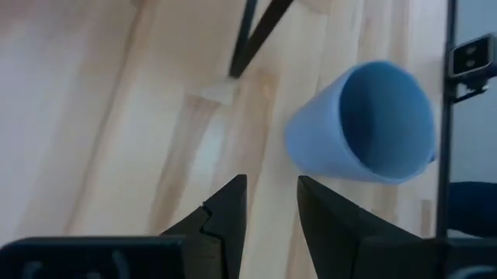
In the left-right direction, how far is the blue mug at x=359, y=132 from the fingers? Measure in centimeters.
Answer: Roughly 9.4 centimeters right for the blue mug at x=359, y=132.
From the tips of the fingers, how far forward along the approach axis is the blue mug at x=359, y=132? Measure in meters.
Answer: 0.133 meters from the fingertips.
